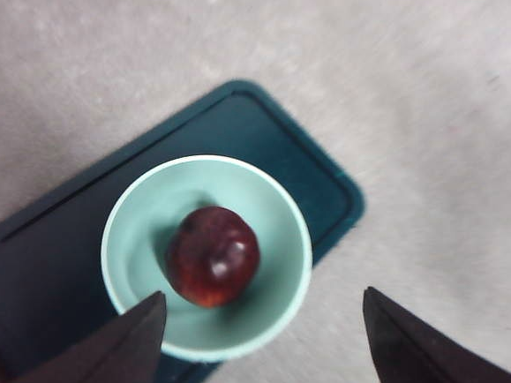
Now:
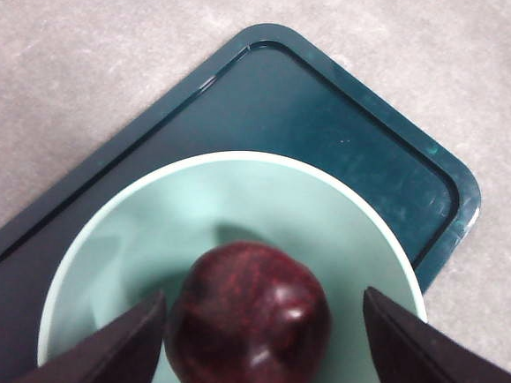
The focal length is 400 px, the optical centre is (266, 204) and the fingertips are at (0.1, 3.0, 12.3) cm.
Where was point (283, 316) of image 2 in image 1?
[233, 244]
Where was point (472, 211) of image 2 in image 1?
[359, 215]
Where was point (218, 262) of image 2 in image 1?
[201, 214]
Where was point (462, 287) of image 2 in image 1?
[348, 260]
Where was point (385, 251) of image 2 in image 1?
[294, 221]
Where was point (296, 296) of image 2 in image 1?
[242, 236]
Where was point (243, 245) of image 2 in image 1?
[215, 207]
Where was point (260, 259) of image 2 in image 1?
[225, 213]
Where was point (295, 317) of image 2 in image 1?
[239, 246]
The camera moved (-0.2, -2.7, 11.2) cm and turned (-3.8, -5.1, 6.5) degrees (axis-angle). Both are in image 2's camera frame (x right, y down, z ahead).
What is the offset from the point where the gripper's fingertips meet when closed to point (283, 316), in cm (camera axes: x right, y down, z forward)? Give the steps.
Same point in image 1: (233, 244)
Lens distortion: small
With the camera's turn undone = (233, 244) rotated by (3.8, 5.1, -6.5) degrees = (272, 219)
Shift in y = 219 − 316 = -97 px
Pixels from centre = 219 − 204 = 15 px
Depth = (focal length × move down − pixels from centre × move ahead) ÷ shift = (400 × (-2.7) − 15 × 11.2) ÷ (-97) = (-1080 − 168) ÷ (-97) = -1248 ÷ (-97) = 12.9 cm
Right of the camera = (x − centre x) × depth ÷ focal length = (283 − 266) × 12.9 ÷ 400 = 0.5 cm
Down from the camera = (y − centre y) × depth ÷ focal length = (316 − 204) × 12.9 ÷ 400 = 3.6 cm
Offset = (right, down, depth) − fingertips = (0.5, 3.6, 12.9) − (0.1, 3.0, 12.3) = (0.4, 0.6, 0.6) cm
Between the fingers? yes
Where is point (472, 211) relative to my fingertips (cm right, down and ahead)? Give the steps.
Same point in image 1: (359, 215)
Lens distortion: small
With the camera's turn undone = (359, 215) rotated by (3.8, 5.1, -6.5) degrees = (397, 176)
Shift in x = 397 − 472 = -75 px
Pixels from centre = 397 − 266 = 131 px
Depth = (focal length × move right − pixels from centre × move ahead) ÷ shift = (400 × (-0.2) − 131 × 11.2) ÷ (-75) = (-80 − 1467.2) ÷ (-75) = -1547.2 ÷ (-75) = 20.6 cm
Right of the camera = (x − centre x) × depth ÷ focal length = (472 − 266) × 20.6 ÷ 400 = 10.6 cm
Down from the camera = (y − centre y) × depth ÷ focal length = (211 − 204) × 20.6 ÷ 400 = 0.4 cm
Offset = (right, down, depth) − fingertips = (10.6, 0.4, 20.6) − (0.1, 3.0, 12.3) = (10.5, -2.6, 8.3) cm
Between the fingers? no
